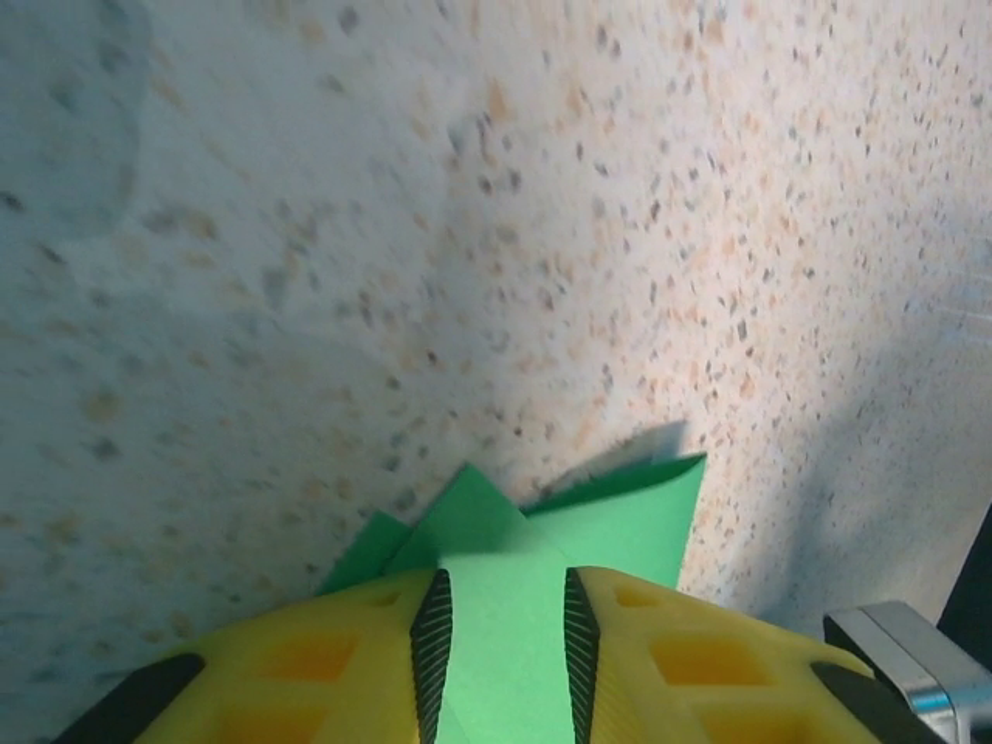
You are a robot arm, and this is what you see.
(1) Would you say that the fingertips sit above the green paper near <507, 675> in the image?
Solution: Yes.
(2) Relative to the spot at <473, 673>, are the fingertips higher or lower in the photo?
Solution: Higher.
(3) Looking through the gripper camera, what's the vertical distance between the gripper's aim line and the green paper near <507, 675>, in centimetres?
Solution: Down by 3.0 centimetres.
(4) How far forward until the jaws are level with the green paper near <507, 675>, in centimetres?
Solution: 0.7 centimetres.
